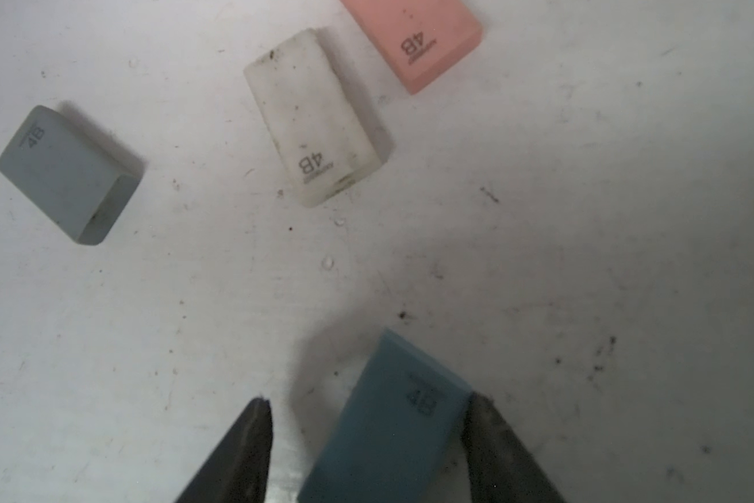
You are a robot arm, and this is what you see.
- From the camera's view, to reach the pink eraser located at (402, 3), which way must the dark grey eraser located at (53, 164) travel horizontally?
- Right
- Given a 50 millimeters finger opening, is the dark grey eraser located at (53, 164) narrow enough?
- Yes
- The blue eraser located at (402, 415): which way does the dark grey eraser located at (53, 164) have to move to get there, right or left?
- Right
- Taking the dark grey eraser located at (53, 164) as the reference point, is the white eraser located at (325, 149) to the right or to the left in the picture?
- Right
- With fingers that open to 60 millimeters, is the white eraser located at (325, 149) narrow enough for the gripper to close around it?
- Yes
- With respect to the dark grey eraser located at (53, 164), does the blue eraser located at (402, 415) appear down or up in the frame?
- Down
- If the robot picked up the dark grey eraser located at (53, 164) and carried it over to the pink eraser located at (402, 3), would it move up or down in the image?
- Up
